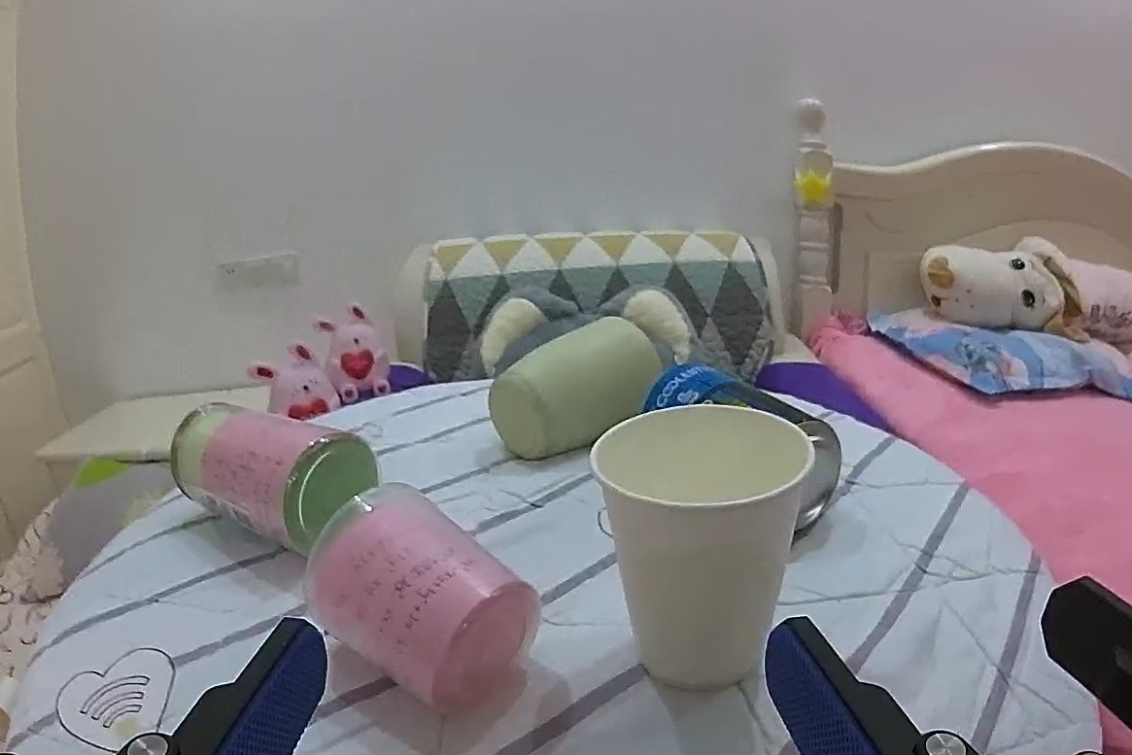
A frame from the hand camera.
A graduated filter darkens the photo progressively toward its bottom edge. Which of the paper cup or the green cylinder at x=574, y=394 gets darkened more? the paper cup
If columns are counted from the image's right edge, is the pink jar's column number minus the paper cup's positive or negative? positive
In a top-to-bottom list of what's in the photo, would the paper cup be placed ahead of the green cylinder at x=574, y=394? no
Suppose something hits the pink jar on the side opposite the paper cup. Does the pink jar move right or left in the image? right
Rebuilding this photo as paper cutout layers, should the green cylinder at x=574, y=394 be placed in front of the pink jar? no
